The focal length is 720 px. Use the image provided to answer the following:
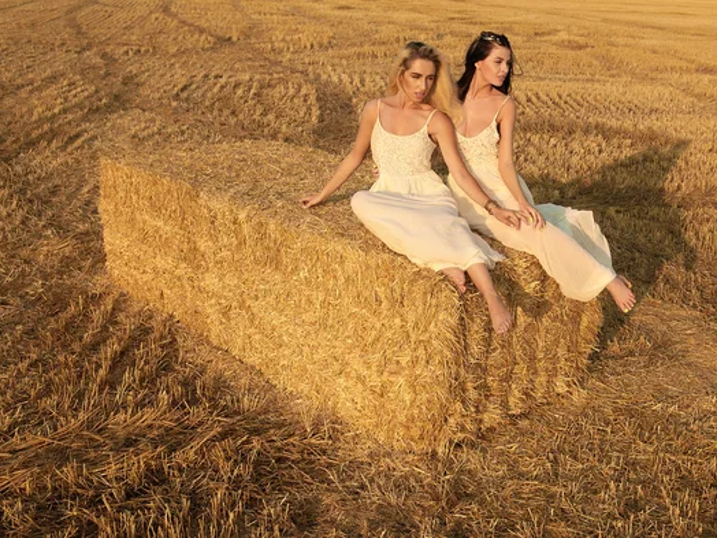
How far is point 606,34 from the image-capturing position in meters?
28.5

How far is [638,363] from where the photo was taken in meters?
4.90

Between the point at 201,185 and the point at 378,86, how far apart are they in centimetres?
1188

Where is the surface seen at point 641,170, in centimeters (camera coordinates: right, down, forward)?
(376, -131, 968)

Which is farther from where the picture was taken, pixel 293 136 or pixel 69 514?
pixel 293 136

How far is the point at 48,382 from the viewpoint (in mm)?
4522

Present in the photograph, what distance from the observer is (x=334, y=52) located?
72.0 feet

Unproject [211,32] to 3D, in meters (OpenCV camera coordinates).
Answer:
(-5.35, -8.61, 26.18)

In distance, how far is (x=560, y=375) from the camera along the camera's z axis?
4.48 meters

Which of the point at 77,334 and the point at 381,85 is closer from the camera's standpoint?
the point at 77,334

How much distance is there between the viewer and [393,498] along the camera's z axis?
3.55m

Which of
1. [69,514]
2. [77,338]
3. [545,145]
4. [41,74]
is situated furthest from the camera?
[41,74]

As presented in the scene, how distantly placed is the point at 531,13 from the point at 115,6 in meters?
21.2

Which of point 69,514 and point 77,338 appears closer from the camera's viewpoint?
point 69,514

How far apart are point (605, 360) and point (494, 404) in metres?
1.25

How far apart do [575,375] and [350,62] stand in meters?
17.1

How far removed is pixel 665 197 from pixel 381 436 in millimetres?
6154

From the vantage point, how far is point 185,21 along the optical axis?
29.2m

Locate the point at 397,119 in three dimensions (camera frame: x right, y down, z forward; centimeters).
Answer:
(25, -94, 458)

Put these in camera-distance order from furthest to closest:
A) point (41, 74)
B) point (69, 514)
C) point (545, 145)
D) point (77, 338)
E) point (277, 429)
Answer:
point (41, 74) → point (545, 145) → point (77, 338) → point (277, 429) → point (69, 514)

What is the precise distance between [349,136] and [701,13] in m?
41.7

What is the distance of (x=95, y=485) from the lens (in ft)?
11.7

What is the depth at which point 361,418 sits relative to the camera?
4.20 m
